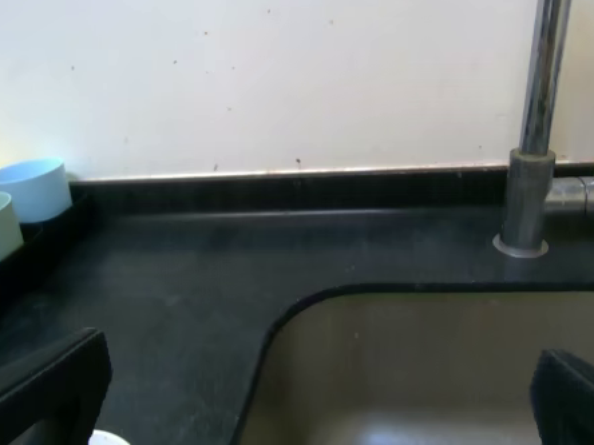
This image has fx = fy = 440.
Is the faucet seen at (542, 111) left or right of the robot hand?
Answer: right
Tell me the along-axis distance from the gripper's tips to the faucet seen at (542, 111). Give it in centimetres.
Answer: 27.7
